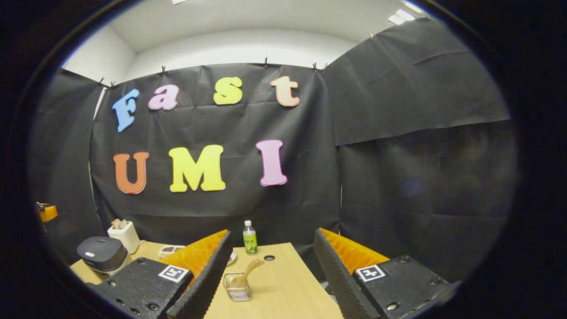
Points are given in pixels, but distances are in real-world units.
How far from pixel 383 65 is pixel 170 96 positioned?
4.177 feet

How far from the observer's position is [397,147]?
0.628 meters

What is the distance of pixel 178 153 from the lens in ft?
2.686

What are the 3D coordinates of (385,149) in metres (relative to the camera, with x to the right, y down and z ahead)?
(0.501, -0.060, 0.691)

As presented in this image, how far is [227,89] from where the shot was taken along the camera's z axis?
3.073 feet

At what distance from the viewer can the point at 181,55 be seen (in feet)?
2.871

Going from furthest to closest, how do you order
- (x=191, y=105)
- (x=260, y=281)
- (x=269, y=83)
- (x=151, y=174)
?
(x=269, y=83) → (x=191, y=105) → (x=151, y=174) → (x=260, y=281)

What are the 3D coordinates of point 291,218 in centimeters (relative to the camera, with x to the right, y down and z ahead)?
(5.7, 41.0, 95.3)

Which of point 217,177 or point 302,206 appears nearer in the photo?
point 217,177

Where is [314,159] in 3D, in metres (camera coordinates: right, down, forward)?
(0.191, -0.001, 1.005)

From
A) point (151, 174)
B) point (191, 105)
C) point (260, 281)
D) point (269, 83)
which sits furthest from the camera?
point (269, 83)

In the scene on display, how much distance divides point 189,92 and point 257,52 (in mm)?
661

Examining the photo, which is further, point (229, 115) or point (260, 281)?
point (229, 115)

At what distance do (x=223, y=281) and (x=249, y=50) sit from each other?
1.658 metres

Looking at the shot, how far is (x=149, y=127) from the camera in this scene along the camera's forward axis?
764mm

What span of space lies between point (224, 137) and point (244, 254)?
742mm

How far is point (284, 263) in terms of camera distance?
1.888 feet

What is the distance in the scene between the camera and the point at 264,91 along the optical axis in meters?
1.002

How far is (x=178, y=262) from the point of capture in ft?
0.226

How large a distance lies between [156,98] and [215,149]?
617mm

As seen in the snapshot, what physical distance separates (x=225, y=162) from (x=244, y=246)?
23.58 inches

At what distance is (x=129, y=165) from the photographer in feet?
2.279
